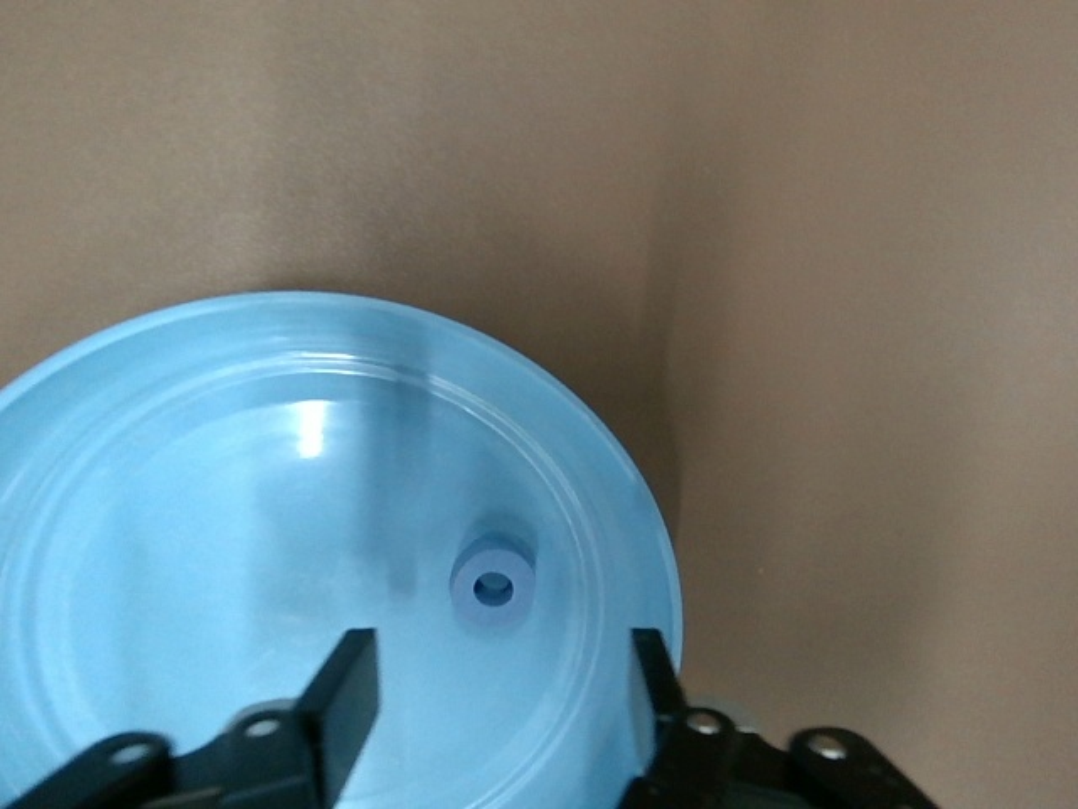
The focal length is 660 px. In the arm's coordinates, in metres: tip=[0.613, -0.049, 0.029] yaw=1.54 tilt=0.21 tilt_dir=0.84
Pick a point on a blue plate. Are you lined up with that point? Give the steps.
Blue plate: at (245, 479)
Where the gripper would land: (493, 604)
Error right in the image ≈ -0.065 m
Error up in the image ≈ 0.042 m
Image right, in the arm's axes = (cos(yaw), sin(yaw)) = (cos(1.54), sin(1.54)) = (0.031, 1.000)
Image up, in the arm's axes = (-sin(yaw), cos(yaw)) = (-1.000, 0.031)
Move = error right * image right + error up * image up = -0.065 * (0.031, 1.000) + 0.042 * (-1.000, 0.031) = (-0.044, -0.064) m
Target = tip + move = (0.613, -0.049) + (-0.044, -0.064) = (0.569, -0.113) m
Distance to move = sqrt((-0.044)^2 + (-0.064)^2) = 0.078 m
Lined up (within 0.02 m)? 0.078 >= 0.02, so no
